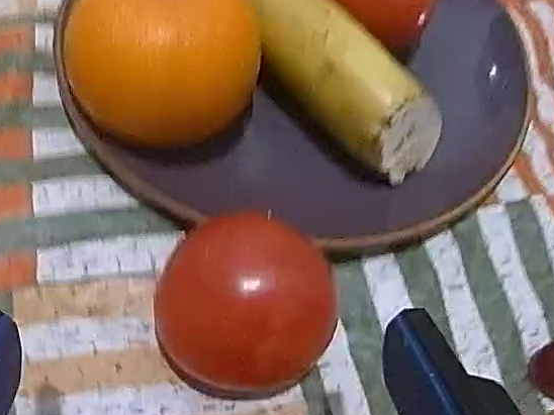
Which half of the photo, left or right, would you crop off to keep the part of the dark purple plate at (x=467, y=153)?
Left.
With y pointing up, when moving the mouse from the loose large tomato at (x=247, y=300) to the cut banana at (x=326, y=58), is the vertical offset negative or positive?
Positive.
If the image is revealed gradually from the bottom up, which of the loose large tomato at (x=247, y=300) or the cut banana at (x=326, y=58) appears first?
The loose large tomato.
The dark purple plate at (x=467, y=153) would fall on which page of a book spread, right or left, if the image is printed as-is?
Right.
